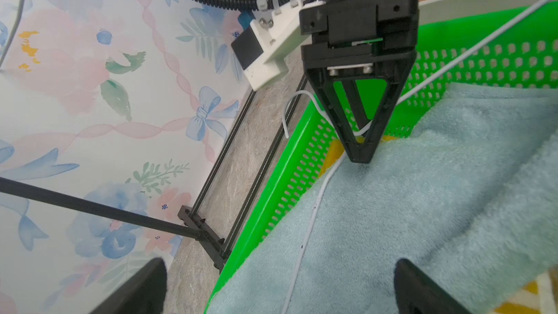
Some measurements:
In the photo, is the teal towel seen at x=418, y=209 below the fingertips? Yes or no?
no
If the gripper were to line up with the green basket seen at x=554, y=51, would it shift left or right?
right
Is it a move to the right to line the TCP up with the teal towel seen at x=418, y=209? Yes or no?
yes
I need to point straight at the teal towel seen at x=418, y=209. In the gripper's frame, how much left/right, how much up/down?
right by 9.1 cm, then down by 2.4 cm
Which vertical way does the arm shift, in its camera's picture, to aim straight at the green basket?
up
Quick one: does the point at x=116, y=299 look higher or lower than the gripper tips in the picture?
lower
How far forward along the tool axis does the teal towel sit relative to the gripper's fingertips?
approx. 5.7 cm
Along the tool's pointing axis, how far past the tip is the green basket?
approx. 9.5 cm
